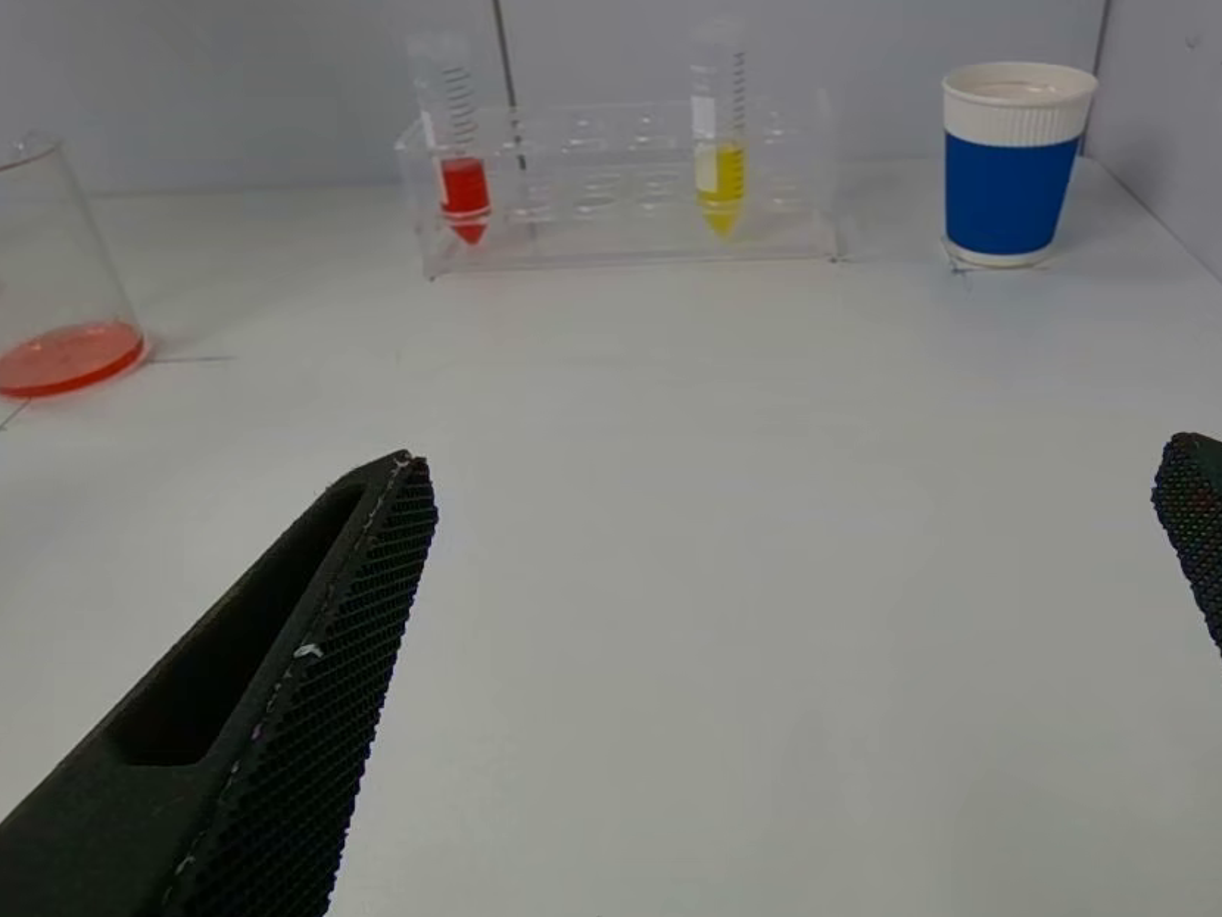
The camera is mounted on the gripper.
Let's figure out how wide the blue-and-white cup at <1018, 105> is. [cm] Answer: 6.3 cm
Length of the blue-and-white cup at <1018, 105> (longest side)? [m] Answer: 0.110 m
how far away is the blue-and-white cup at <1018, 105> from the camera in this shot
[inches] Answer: 18.2 in
